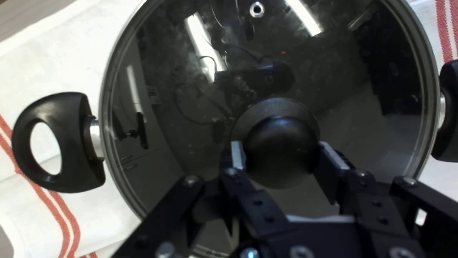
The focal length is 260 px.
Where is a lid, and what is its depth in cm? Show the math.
Location: (212, 56)
Endpoints: (100, 115), (435, 67)
Span in pixels = √((435 - 100)² + (115 - 67)²) = 338 px
Physical span ≈ 24.1 cm
Depth = focal length · physical span / span in pixels = 260 · 24.1 / 338 = 18.5 cm
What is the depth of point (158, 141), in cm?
19.5
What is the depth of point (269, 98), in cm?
16.7
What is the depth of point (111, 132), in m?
0.196
